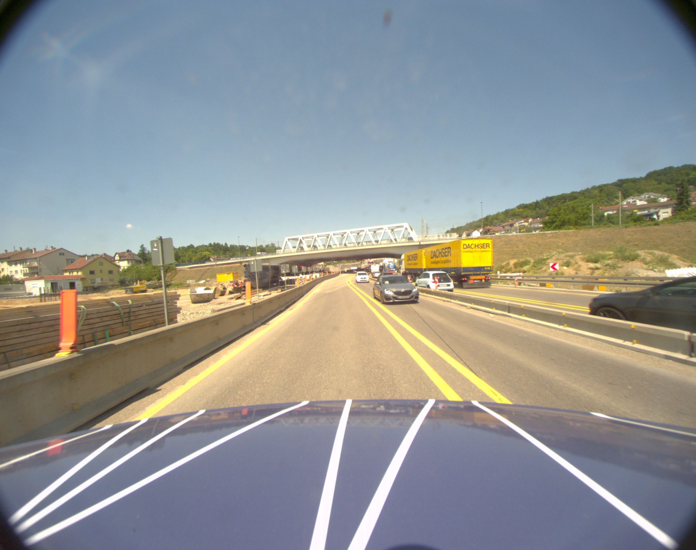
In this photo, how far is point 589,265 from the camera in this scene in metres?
27.7

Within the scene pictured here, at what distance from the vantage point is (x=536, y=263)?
106ft

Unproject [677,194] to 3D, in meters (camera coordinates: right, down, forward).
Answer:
(96.75, -24.51, 71.96)

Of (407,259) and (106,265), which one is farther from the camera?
(106,265)

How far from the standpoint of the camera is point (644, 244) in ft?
130

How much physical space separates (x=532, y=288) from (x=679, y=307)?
14.2 metres

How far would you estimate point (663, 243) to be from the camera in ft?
127

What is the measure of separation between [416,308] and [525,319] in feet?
14.6

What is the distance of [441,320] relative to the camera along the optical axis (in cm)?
819

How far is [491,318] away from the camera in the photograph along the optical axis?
8290mm

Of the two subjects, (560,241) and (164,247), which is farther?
(560,241)

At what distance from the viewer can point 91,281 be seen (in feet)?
250

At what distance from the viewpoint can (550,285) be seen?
1741 centimetres

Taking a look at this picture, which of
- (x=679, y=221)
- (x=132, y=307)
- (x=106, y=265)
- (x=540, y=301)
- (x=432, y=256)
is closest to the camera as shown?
(x=132, y=307)

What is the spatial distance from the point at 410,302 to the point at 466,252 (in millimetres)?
8101

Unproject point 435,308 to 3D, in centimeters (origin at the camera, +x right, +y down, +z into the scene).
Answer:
(382, 136, 1078)

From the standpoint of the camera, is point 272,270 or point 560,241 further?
point 560,241

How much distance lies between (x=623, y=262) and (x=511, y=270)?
10.6 m

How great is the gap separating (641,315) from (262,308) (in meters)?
9.84

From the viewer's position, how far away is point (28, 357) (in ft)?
15.6

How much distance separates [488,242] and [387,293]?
1090 centimetres

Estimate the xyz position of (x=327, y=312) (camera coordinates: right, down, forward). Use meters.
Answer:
(-1.01, 1.61, 11.21)

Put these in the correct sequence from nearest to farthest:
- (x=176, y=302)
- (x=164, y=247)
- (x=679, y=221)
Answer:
(x=164, y=247)
(x=176, y=302)
(x=679, y=221)
